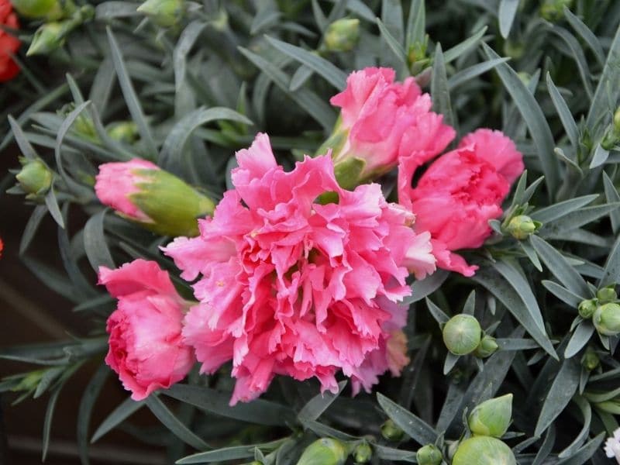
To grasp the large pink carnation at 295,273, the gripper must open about 5.5 cm.
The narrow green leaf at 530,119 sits 29.0 cm from the camera.
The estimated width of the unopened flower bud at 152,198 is 1.5 cm.
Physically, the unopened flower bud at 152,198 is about 3.0 cm in length.
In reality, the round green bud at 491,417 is 1.1 cm wide.
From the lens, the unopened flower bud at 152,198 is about 28.0 cm away.
